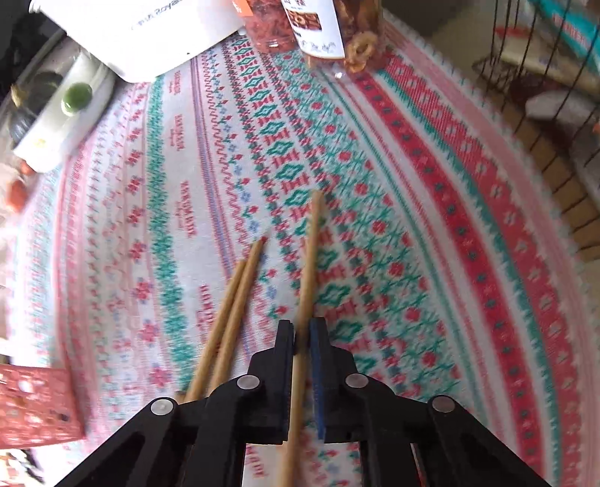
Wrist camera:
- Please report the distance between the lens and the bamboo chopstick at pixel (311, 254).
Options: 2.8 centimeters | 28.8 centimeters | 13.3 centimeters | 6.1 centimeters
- 13.3 centimeters
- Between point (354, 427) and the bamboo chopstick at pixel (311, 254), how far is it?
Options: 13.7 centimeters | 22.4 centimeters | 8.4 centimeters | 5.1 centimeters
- 8.4 centimeters
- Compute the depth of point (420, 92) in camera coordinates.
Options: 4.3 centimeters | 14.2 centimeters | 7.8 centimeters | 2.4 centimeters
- 14.2 centimeters
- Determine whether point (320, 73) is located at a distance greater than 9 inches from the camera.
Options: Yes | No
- No
